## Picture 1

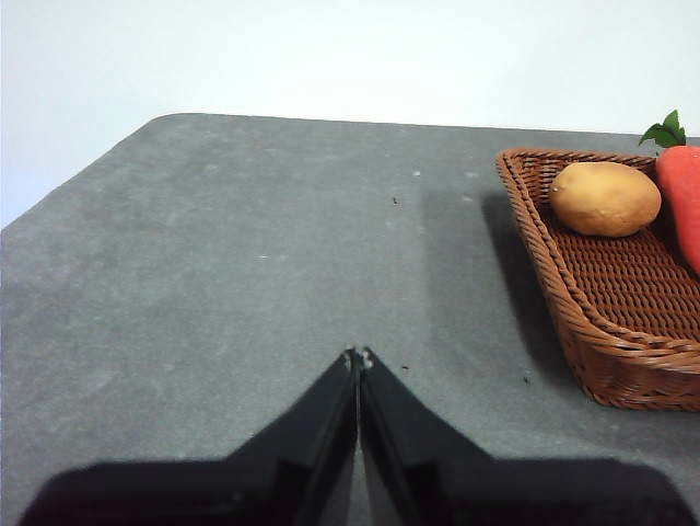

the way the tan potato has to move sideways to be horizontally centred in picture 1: left.
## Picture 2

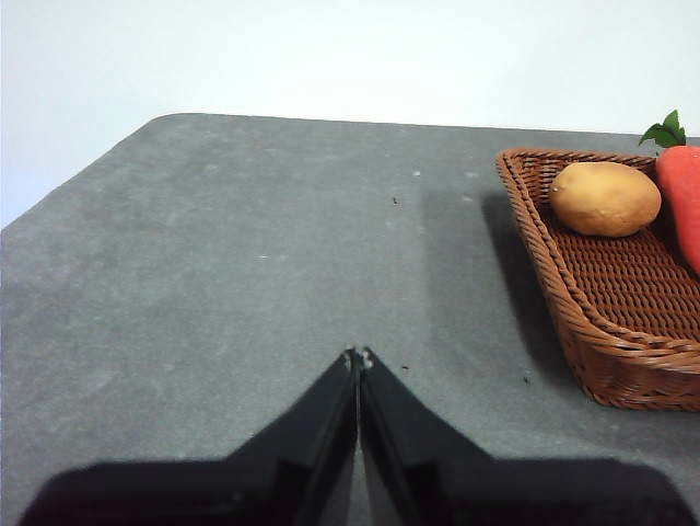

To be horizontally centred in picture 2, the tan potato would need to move left.
